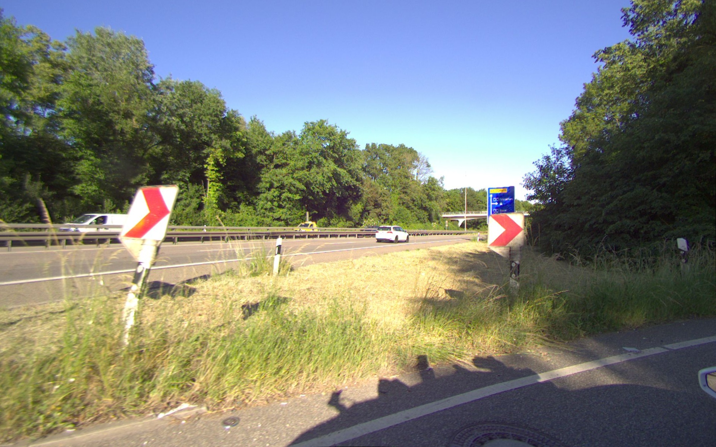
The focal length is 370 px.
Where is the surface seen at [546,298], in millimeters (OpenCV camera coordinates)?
(2612, 984, 5170)

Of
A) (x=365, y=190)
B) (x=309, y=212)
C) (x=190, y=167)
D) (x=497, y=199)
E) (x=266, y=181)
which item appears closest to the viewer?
(x=497, y=199)

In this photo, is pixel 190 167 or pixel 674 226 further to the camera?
pixel 190 167

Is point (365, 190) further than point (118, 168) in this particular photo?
Yes

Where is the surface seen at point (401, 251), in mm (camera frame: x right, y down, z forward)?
(2128, 1286, 19072)

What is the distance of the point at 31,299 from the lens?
618cm

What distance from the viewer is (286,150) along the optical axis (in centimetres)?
5635

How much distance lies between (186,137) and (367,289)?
47.4 meters

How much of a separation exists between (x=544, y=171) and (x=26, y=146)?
4985 centimetres

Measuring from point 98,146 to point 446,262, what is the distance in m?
43.0

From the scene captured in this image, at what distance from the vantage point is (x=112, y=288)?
24.1 ft

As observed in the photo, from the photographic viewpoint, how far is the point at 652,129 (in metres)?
14.6

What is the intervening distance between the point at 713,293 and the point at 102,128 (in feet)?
162

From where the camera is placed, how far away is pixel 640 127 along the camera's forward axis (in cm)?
1483

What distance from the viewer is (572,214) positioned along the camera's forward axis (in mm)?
19109

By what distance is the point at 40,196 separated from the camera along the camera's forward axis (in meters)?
33.4

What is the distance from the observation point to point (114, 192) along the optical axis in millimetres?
39507

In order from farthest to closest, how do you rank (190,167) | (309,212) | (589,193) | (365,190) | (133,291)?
1. (365,190)
2. (309,212)
3. (190,167)
4. (589,193)
5. (133,291)

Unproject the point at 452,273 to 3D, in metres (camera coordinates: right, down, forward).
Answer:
(3.13, 1.56, 12.57)

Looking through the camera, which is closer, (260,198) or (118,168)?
(118,168)

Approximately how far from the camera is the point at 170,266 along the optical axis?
1056 centimetres

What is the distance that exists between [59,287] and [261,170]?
5154 centimetres

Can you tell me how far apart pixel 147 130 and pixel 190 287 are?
40.4 m
